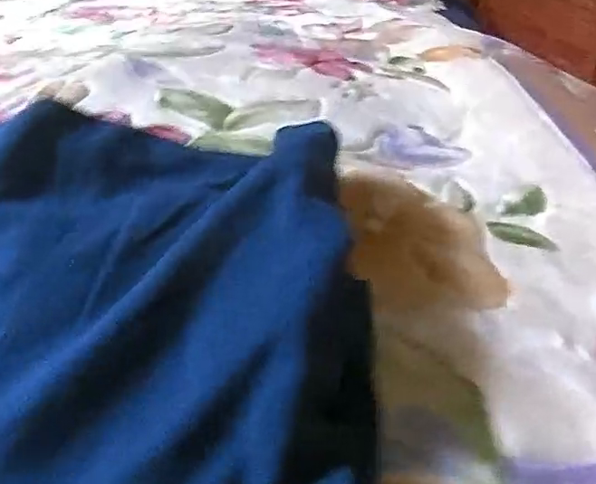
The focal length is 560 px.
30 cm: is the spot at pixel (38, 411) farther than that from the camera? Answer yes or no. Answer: no
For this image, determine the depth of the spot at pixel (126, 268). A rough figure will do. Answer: approx. 19 cm
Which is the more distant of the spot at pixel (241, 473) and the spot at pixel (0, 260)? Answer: the spot at pixel (0, 260)
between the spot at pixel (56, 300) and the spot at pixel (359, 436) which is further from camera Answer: the spot at pixel (56, 300)
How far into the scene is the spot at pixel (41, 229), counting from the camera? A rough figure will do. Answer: approx. 20 cm
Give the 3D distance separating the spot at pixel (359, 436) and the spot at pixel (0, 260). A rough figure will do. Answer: approx. 13 cm
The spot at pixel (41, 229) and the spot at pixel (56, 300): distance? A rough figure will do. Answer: approx. 4 cm
